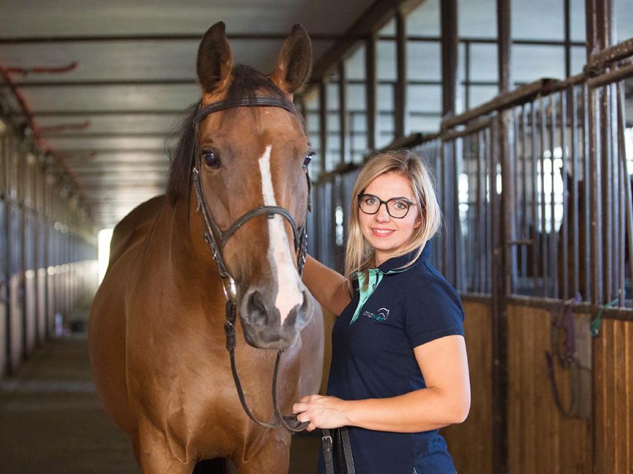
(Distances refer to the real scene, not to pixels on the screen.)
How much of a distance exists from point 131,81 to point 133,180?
10.6 meters

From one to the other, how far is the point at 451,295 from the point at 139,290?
3.37 feet

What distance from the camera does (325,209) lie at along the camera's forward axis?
24.1 feet

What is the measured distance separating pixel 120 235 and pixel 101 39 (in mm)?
3034

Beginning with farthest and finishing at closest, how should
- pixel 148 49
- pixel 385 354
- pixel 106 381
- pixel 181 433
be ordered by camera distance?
pixel 148 49 → pixel 106 381 → pixel 181 433 → pixel 385 354

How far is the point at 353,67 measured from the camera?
826 centimetres

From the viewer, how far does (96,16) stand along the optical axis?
20.1 feet

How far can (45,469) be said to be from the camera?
178 inches

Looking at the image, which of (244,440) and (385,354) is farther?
(244,440)

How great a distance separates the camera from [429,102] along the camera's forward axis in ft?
33.0

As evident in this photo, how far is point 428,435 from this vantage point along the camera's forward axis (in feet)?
5.10

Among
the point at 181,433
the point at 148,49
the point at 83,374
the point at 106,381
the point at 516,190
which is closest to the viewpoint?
the point at 181,433

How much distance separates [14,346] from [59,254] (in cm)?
704

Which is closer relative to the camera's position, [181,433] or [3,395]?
[181,433]

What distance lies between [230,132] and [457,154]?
2688 millimetres

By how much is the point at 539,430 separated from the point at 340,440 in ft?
5.81

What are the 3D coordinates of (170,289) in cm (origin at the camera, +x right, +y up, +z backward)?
(-39, -14, -210)

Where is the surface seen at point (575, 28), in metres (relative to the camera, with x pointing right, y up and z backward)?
(2.31, 1.87, -6.96)

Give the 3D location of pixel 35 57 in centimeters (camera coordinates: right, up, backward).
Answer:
(-266, 171, -739)

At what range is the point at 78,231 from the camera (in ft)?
76.8

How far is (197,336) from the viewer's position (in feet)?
6.61

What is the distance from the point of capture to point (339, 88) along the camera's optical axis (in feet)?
24.2
